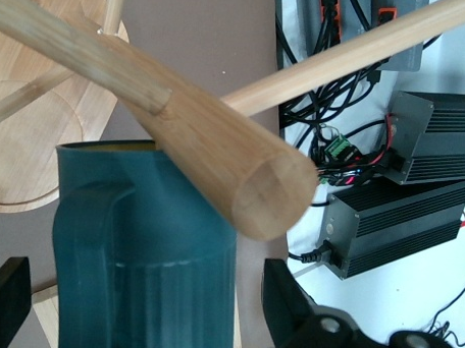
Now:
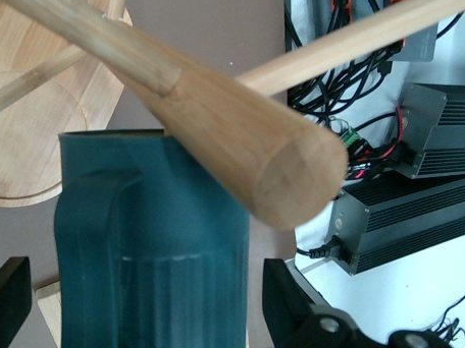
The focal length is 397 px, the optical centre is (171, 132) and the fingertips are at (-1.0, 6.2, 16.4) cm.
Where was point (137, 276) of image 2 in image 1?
[130, 281]
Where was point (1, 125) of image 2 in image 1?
out of view
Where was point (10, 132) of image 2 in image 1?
[8, 140]
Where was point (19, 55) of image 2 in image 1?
[17, 65]
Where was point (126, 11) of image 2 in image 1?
[122, 24]
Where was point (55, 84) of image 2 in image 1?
[52, 93]
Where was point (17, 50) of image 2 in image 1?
[15, 60]
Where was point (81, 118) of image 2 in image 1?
[77, 126]
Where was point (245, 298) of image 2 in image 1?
[232, 303]
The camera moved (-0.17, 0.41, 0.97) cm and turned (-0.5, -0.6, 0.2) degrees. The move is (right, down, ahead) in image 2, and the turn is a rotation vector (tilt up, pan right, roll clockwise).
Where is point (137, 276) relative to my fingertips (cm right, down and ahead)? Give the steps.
Same point in image 1: (130, 281)
Lens distortion: small
Corrected for the turn = (130, 281) rotated by (0.5, 0.6, -0.2) degrees = (135, 277)
Shift in x = 135 − 137 = -2 px, too small to triangulate
Depth ≈ 13.2 cm
Right of the camera = (x − centre x) × depth / focal length = (137 − 171) × 13.2 / 397 = -1.1 cm
Down from the camera = (y − centre y) × depth / focal length = (276 − 132) × 13.2 / 397 = 4.8 cm
From the fingertips = (right, down, depth) − fingertips = (-1.1, 4.8, 13.2) − (-1.0, 6.2, 16.4) = (-0.1, -1.4, -3.2) cm
Between the fingers? maybe
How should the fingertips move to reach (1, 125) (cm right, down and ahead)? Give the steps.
Same point in image 1: out of view, so can't triangulate
Depth ≈ 33.2 cm
Right of the camera = (x − centre x) × depth / focal length = (1 − 171) × 33.2 / 397 = -14.2 cm
Down from the camera = (y − centre y) × depth / focal length = (125 − 132) × 33.2 / 397 = -0.6 cm
From the fingertips = (right, down, depth) − fingertips = (-14.2, -0.6, 33.2) − (-1.0, 6.2, 16.4) = (-13.2, -6.8, 16.8) cm
Between the fingers? no
